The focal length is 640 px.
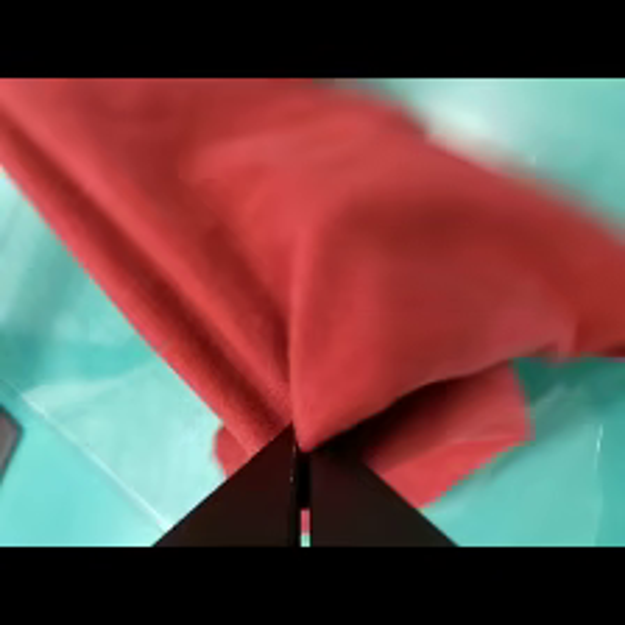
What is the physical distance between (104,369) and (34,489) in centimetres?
13.4

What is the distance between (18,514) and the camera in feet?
1.858

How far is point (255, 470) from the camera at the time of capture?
0.135 m

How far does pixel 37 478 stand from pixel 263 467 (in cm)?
47.0

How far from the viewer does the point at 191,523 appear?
0.366ft

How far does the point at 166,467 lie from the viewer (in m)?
0.497

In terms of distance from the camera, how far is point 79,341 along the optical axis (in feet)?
1.718

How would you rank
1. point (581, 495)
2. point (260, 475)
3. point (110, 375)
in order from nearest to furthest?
point (260, 475), point (581, 495), point (110, 375)

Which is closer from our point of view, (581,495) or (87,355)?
(581,495)

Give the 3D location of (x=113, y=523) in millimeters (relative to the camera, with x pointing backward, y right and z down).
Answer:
(-523, -129, 144)

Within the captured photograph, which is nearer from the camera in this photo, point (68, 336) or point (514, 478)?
point (514, 478)

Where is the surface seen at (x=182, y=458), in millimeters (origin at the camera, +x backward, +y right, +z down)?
(-489, -68, 86)

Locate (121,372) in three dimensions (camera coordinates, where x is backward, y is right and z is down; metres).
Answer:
(-0.507, -0.119, 0.020)

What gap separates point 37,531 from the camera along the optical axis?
0.559 metres

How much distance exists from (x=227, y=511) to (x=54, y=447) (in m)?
0.464

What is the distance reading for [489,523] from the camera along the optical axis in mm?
391

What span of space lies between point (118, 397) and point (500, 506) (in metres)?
0.293

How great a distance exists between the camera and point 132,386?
503 millimetres

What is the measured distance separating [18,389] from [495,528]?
39.8 centimetres

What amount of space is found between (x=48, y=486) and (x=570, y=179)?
45.8 centimetres

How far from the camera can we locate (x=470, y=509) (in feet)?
1.291

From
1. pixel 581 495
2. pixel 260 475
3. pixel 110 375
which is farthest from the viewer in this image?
pixel 110 375

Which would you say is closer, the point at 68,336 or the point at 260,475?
the point at 260,475
